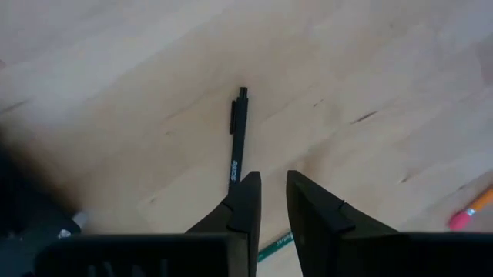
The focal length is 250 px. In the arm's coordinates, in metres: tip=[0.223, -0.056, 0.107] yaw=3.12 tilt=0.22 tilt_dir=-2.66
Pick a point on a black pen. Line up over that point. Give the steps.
Black pen: at (236, 138)
Spot straight below the gripper: (235, 132)
Error right in the image ≈ 0.001 m
Error up in the image ≈ -0.006 m
Image right, in the arm's axes = (cos(yaw), sin(yaw)) = (cos(3.12), sin(3.12)) = (-1.000, 0.022)
Image up, in the arm's axes = (-sin(yaw), cos(yaw)) = (-0.022, -1.000)
Move = error right * image right + error up * image up = 0.001 * (-1.000, 0.022) + (-0.006) * (-0.022, -1.000) = (-0.001, 0.006) m
Target = tip + move = (0.223, -0.056) + (-0.001, 0.006) = (0.222, -0.050) m
Distance to move = sqrt((-0.001)^2 + 0.006^2) = 0.006 m
Already lined up (within 0.02 m)? 0.006 < 0.02, so yes
